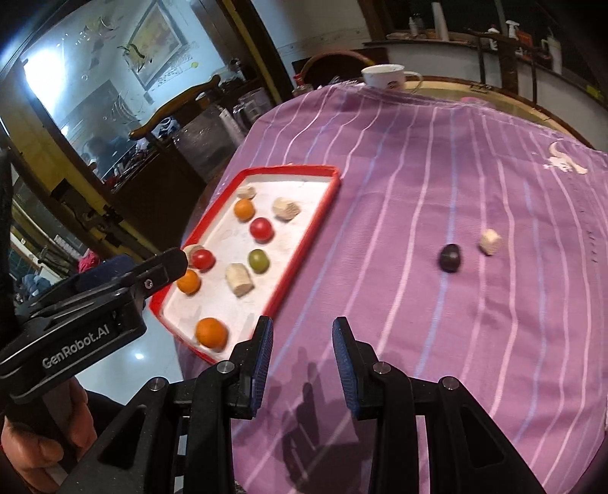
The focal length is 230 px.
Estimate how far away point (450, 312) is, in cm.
18.3
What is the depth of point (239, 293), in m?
0.272
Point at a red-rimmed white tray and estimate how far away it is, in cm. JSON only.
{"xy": [311, 186], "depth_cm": 35.2}
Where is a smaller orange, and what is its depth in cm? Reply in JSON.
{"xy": [189, 284], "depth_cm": 30.0}
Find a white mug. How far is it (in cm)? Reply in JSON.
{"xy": [387, 76], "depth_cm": 36.0}
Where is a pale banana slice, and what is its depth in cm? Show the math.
Position in the image: (237, 275)
Endpoints: (231, 263), (245, 293)
Size in pixels = √((245 − 231)² + (293 − 263)²) = 33 px
Actual size ≈ 4.1 cm
Depth = focal length × actual size ÷ size in pixels = 230 × 4.1 ÷ 33 = 28.6 cm
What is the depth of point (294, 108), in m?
0.447
